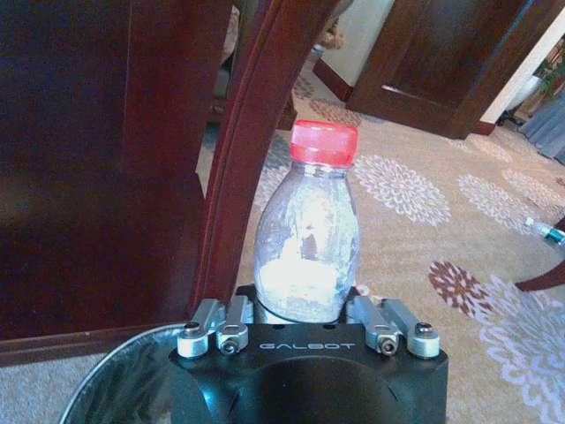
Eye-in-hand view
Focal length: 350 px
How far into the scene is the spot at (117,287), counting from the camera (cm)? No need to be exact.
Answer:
61 cm.
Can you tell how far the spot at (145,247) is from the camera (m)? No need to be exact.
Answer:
0.69 m.
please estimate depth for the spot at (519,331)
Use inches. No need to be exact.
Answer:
39 in.
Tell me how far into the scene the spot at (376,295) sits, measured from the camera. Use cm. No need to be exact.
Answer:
89 cm.
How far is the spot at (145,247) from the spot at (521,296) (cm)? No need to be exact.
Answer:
116 cm.
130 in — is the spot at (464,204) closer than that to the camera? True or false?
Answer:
True.
